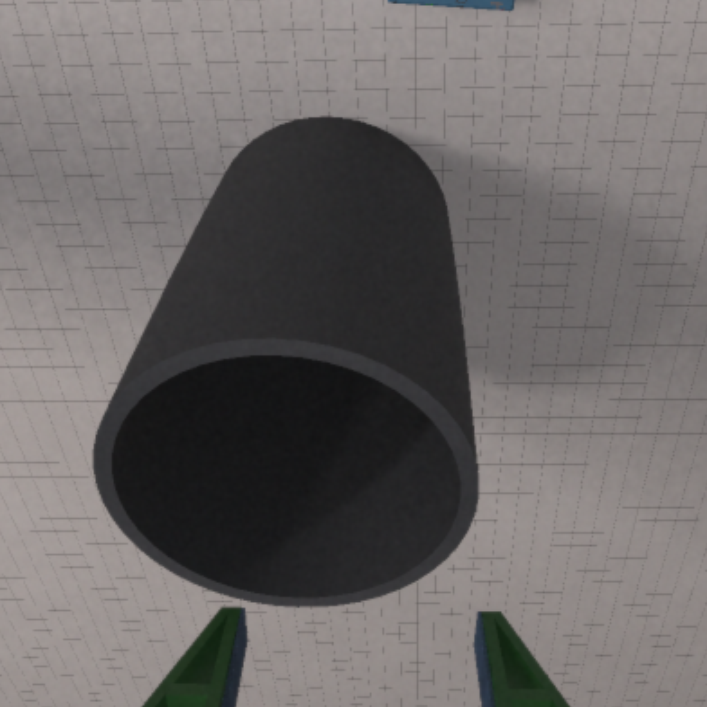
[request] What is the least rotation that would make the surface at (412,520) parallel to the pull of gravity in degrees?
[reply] 0 degrees.
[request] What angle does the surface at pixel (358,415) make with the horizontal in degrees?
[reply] 89 degrees.
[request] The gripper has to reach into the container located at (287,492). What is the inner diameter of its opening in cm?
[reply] 8.6 cm.
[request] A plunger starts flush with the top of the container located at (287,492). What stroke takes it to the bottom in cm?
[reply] 13.2 cm.
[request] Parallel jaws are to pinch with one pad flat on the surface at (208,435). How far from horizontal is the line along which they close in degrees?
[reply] 1 degree.
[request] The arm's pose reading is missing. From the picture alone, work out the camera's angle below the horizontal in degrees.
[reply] 52 degrees.
